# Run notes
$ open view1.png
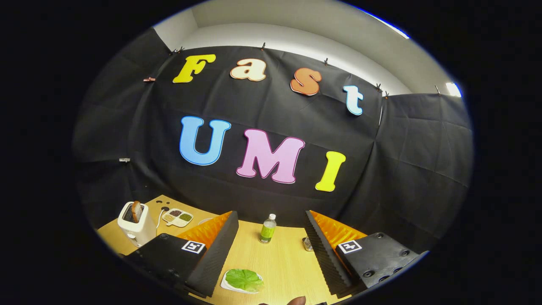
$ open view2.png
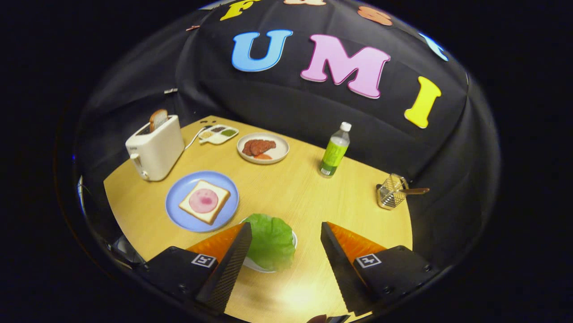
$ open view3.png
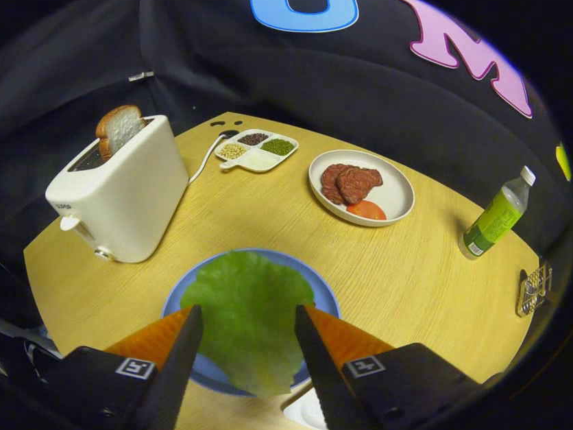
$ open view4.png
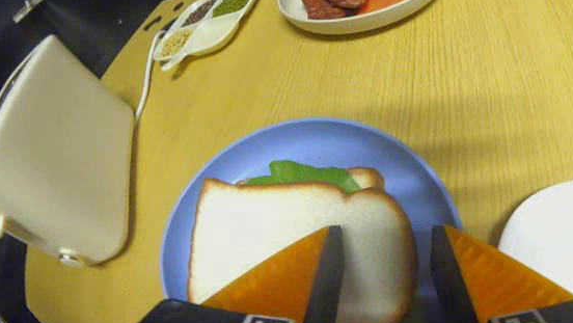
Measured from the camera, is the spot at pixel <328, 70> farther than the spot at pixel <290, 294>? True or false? True
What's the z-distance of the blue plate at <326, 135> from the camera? 22.3 centimetres
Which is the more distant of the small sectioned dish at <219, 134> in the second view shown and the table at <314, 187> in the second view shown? The small sectioned dish
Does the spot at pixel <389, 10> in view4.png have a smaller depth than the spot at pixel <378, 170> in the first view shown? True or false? True
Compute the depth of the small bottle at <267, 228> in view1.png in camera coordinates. 54.6 centimetres
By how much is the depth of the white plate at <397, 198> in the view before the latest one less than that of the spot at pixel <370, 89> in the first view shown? 40.4 centimetres
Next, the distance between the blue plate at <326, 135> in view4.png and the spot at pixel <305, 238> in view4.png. 9.6 centimetres
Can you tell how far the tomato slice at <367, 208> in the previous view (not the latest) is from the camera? 35.2 centimetres
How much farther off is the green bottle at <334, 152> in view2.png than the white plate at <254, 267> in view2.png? 21.0 centimetres
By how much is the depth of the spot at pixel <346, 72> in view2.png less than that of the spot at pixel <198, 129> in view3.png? 14.8 centimetres
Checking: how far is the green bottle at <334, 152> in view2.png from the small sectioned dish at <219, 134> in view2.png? 49.5 centimetres
